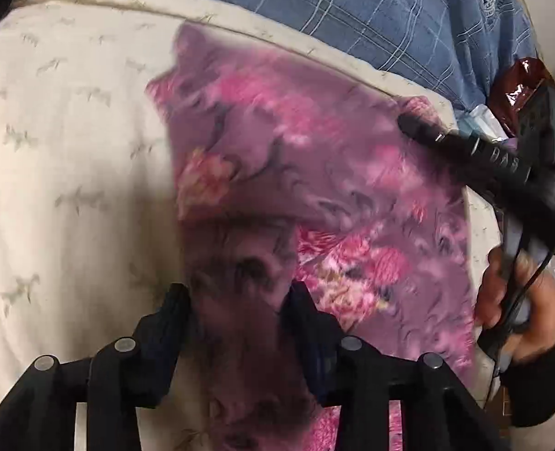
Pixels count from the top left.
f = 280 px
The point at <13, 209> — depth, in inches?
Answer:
around 3.4 inches
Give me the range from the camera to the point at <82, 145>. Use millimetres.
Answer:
around 115 millimetres
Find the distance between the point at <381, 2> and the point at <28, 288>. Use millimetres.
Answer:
around 467 millimetres
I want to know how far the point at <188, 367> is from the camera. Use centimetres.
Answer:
around 11.0 centimetres
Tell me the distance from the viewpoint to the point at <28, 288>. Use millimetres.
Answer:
around 82 millimetres
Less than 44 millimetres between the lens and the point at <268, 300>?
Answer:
no
